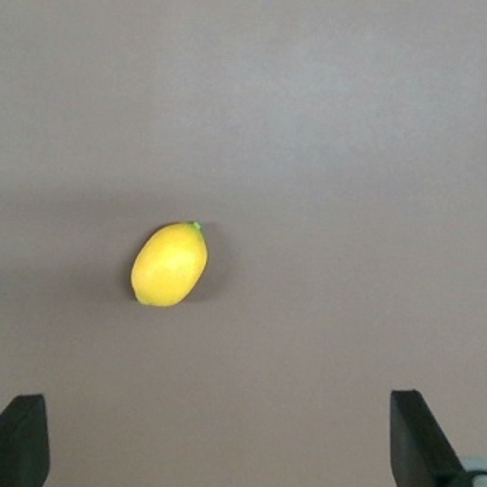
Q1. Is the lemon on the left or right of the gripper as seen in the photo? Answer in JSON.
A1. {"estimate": "left"}

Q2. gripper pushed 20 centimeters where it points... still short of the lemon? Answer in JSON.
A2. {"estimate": true}

